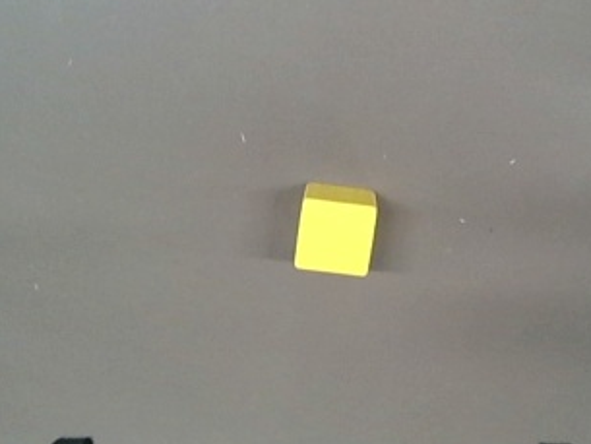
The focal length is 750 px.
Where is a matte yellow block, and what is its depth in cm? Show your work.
Location: (340, 214)
Opposite edges: (331, 271), (342, 186)
Size in the image = sqrt((342 - 331)^2 + (271 - 186)^2) = 86 px
True size ≈ 5.9 cm
Depth = focal length * true size / size in the image = 750 * 5.9 / 86 = 51.5 cm
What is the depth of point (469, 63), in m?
0.522
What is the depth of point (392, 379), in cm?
58.0
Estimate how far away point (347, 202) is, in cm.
50.5
